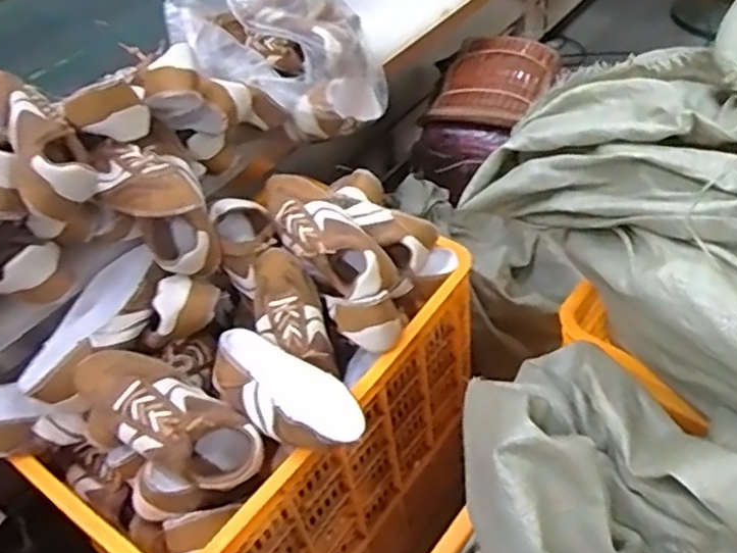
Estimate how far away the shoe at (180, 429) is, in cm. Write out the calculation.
Opposite edges: (74, 376), (264, 463)
Physical span parallel to the image plane ≈ 25.2 cm
Span in the image = √((264 - 74)² + (463 - 376)²) = 209 px
Focal length ≈ 670 px
Distance = focal length × physical span / span in the image = 670 × 25.2 / 209 = 80.8 cm
